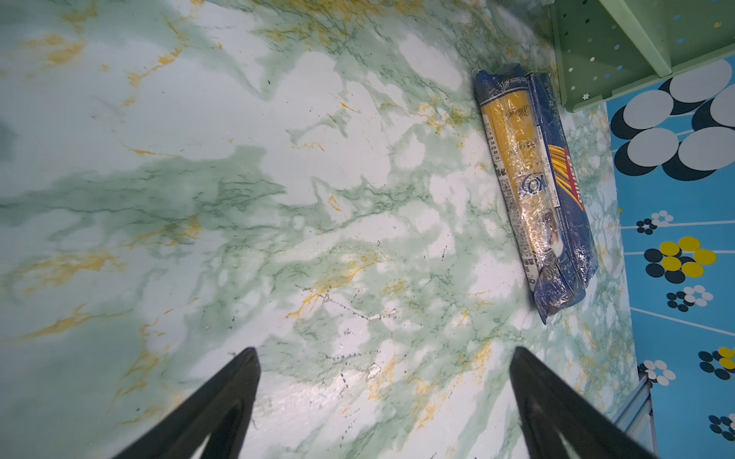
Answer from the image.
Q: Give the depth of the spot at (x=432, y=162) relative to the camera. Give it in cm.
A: Roughly 24.6 cm
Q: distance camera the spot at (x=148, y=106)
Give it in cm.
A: Roughly 13.3 cm
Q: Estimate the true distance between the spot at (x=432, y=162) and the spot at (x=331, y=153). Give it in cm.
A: Roughly 10.3 cm
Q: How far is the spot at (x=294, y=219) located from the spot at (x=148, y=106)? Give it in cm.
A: Roughly 9.2 cm
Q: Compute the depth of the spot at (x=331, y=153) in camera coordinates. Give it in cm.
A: Roughly 18.8 cm
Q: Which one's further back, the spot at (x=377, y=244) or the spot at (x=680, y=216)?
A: The spot at (x=680, y=216)
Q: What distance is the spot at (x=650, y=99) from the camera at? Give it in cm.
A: Roughly 56.2 cm
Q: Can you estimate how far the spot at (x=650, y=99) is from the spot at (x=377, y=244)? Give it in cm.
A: Roughly 73.5 cm
